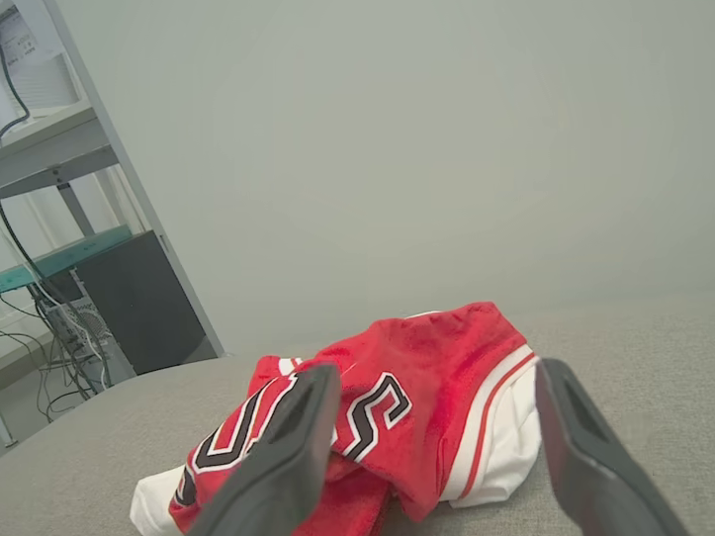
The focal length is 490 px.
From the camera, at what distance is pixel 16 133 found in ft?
3.41

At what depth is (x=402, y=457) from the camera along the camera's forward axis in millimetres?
207

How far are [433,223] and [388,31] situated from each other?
0.27 m

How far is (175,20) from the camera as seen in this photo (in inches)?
32.05

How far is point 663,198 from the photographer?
626mm

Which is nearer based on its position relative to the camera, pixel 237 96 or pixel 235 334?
pixel 237 96

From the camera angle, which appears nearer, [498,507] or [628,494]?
[628,494]

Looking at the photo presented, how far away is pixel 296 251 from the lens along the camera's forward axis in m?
0.88

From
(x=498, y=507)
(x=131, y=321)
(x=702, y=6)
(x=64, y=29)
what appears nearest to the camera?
(x=498, y=507)

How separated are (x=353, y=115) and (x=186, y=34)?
0.924 ft

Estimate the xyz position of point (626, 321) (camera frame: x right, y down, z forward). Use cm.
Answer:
(22.5, 4.4, 38.1)

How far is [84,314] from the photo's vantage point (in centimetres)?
154.5

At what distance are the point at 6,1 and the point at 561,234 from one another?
1050 mm

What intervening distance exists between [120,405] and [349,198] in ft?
1.43

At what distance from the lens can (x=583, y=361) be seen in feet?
1.11

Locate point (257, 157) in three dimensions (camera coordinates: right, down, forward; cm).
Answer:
(-15.6, -17.3, 84.3)

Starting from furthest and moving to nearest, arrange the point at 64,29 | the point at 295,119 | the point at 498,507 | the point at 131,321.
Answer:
the point at 131,321 > the point at 64,29 > the point at 295,119 > the point at 498,507

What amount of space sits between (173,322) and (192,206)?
1.08m

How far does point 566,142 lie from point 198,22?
0.56 m

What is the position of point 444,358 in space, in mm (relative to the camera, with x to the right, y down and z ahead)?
(53, 56, 293)

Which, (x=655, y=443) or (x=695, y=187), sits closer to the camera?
(x=655, y=443)

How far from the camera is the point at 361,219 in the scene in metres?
0.81

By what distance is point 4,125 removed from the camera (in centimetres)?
111.4
